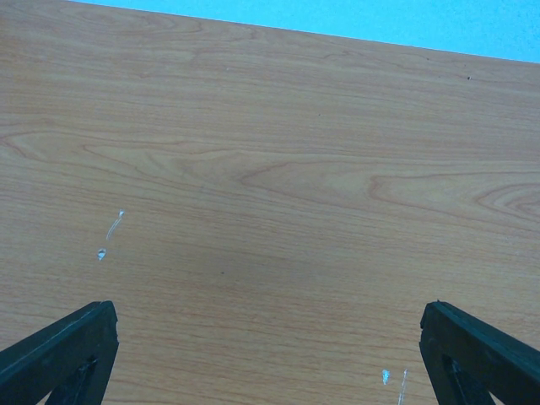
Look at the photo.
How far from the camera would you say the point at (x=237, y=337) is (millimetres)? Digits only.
209
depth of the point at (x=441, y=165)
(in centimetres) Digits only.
28.9
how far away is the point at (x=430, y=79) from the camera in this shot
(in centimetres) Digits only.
34.3
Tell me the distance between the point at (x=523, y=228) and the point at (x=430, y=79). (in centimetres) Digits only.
17.3
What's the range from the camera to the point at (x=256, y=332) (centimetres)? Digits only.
21.1
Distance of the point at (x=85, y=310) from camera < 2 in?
no
